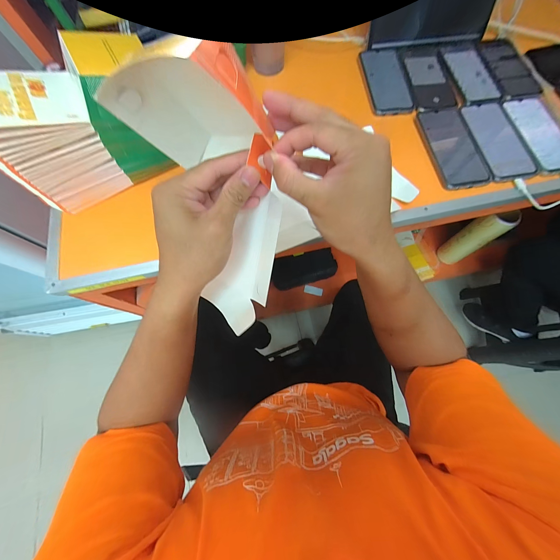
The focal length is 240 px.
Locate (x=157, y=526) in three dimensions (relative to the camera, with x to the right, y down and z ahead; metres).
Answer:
(-0.099, 0.198, 0.191)

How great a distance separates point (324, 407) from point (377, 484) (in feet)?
0.53

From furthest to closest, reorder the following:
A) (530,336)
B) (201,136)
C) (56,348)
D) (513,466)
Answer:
(56,348), (530,336), (201,136), (513,466)

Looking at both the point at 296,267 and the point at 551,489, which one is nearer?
the point at 551,489

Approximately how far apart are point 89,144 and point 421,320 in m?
0.48

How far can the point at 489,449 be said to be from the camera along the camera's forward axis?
204 millimetres

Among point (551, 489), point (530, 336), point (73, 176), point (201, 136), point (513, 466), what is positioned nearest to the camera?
point (551, 489)

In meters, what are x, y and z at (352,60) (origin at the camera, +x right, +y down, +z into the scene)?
(0.147, -0.446, 0.482)

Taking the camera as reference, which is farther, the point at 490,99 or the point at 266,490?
the point at 490,99

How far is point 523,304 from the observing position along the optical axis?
2.943ft

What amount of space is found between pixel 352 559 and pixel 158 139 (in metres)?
0.36

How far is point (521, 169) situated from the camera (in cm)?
38.7

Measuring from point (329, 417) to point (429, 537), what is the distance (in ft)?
0.60

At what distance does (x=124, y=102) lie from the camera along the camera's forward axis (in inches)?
7.60

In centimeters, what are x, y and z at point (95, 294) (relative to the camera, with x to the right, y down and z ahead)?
(-30.9, 2.4, 39.9)

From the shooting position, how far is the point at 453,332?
29.9 cm

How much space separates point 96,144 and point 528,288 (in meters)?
1.30

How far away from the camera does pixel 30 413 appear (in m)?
1.35

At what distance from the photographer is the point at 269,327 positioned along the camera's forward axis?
3.836 feet

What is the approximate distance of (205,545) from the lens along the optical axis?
6.80 inches

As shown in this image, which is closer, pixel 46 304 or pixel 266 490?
pixel 266 490

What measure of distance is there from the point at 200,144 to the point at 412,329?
12.15 inches

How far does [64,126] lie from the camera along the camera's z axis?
297mm
